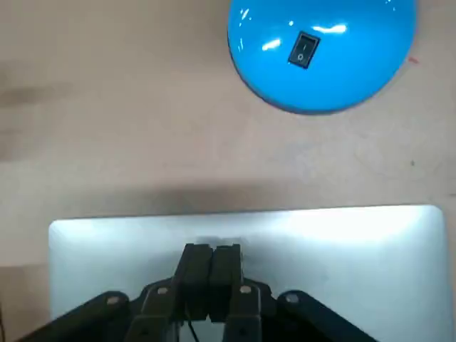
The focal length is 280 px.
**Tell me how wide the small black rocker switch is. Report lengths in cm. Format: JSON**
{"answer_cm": 1.4}

